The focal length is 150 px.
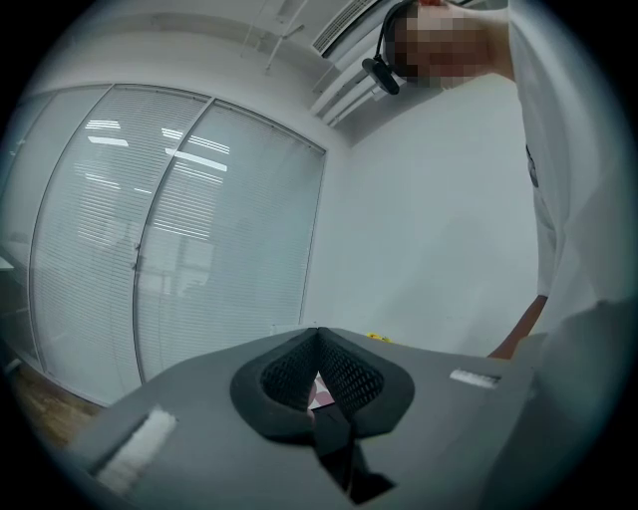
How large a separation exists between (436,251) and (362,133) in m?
1.38

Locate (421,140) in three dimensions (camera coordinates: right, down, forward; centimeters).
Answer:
(71.6, -80.0, 78.9)

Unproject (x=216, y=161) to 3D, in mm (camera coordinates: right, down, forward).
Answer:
(-651, -587, 756)

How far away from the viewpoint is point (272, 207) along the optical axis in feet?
3.22

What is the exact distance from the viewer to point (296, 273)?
1.07 m

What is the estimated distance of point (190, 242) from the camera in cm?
69.6

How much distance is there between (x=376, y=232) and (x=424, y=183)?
44.8 cm

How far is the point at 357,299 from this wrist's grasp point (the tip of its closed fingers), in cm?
100.0

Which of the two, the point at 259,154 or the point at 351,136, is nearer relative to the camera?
the point at 259,154

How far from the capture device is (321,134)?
47.66 inches

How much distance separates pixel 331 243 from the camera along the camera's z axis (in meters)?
1.23

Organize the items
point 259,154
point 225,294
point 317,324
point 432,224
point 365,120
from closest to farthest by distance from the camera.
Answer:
1. point 432,224
2. point 225,294
3. point 259,154
4. point 317,324
5. point 365,120

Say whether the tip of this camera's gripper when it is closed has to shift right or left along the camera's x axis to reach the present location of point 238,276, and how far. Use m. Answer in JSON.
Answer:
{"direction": "left", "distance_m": 0.501}

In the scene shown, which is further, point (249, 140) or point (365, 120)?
point (365, 120)

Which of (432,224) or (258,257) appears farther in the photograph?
(258,257)

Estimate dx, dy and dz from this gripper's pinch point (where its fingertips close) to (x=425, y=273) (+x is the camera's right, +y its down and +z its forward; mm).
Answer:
(561, 51, 601)

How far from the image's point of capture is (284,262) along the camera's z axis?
3.359 feet

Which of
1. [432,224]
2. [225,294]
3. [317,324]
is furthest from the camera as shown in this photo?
[317,324]

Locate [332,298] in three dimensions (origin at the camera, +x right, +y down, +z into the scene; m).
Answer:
(0.108, 0.369, 1.218)

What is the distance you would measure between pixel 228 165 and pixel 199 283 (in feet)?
2.46

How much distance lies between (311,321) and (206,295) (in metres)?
0.75

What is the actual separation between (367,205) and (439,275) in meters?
0.71

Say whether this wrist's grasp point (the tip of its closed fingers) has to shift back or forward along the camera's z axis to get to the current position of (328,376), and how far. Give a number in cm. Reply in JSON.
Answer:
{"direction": "back", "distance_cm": 2.5}

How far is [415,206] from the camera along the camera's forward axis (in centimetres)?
80.8

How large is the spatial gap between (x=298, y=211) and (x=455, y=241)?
100.4 cm

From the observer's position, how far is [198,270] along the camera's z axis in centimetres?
72.0

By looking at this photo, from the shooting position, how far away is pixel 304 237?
111.7 cm
